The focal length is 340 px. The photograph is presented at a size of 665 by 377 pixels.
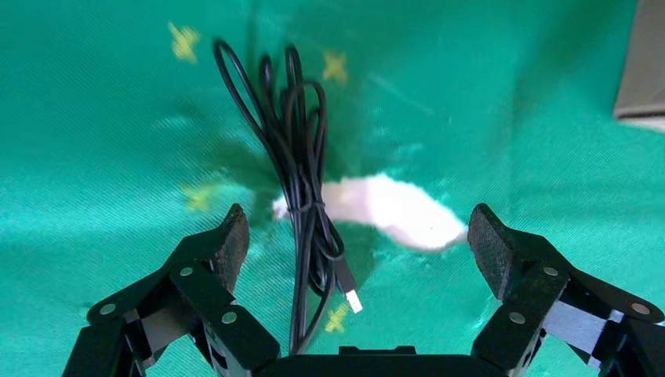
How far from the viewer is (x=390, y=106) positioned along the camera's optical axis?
17.0 cm

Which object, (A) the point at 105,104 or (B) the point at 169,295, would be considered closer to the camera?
(B) the point at 169,295

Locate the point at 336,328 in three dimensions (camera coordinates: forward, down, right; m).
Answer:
(0.180, 0.072, 0.001)

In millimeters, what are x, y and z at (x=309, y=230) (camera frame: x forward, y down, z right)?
(158, 18, -12)

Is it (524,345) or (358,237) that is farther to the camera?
(358,237)

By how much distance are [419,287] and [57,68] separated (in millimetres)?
198

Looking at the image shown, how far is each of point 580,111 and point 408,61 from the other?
10.5 cm

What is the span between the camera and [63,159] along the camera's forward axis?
0.148 m

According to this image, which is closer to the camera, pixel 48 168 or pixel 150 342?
pixel 150 342

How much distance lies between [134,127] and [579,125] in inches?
9.07

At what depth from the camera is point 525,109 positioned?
0.183m

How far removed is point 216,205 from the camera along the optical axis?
0.531 feet

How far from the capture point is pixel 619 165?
0.199 meters

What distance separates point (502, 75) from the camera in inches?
7.02

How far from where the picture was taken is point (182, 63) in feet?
0.495

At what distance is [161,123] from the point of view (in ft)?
0.501

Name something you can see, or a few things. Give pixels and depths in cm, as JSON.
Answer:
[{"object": "cloth", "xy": [391, 208], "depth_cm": 17.7}]

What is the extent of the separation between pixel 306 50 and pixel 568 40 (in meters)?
0.142
